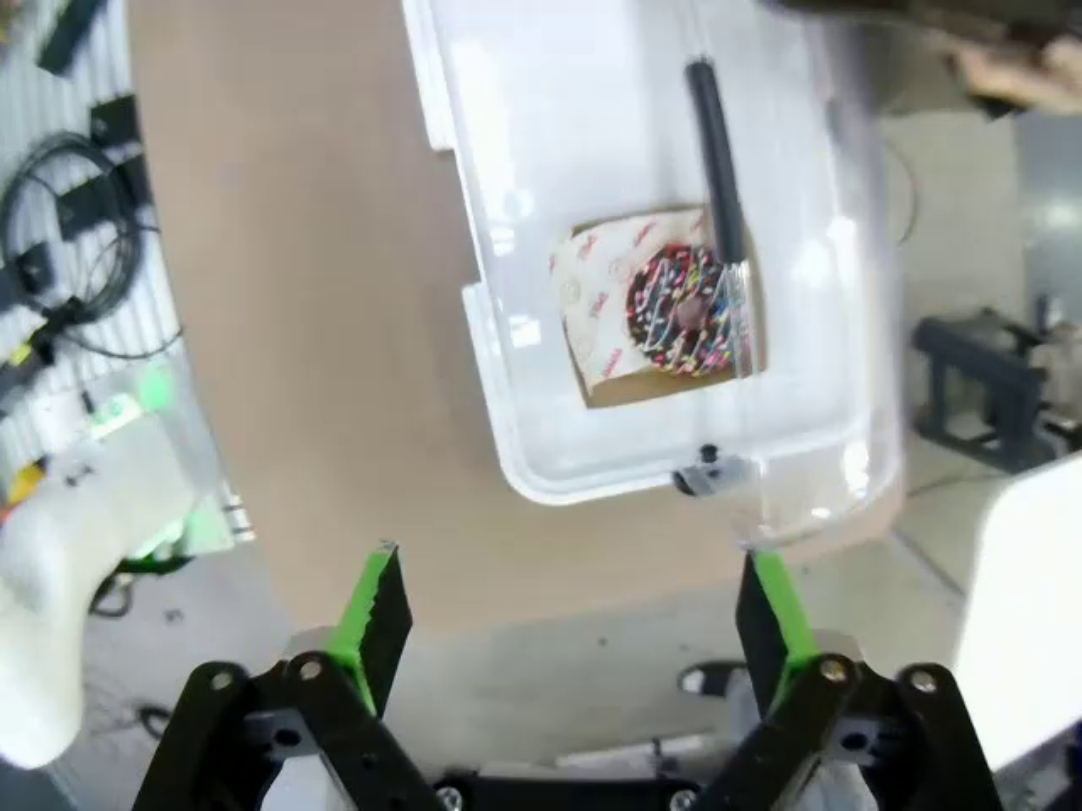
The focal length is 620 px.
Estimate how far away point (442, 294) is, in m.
0.450
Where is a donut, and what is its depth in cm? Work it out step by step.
Position in the image: (678, 304)
Opposite edges: (673, 243), (681, 375)
Apparent span = sqrt((681 - 673)**2 + (375 - 243)**2) = 132 px
True span ~ 9.4 cm
Depth = focal length * true span / apparent span = 620 * 9.4 / 132 = 44.2 cm
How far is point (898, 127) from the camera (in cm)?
125.0
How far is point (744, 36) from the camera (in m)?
0.385
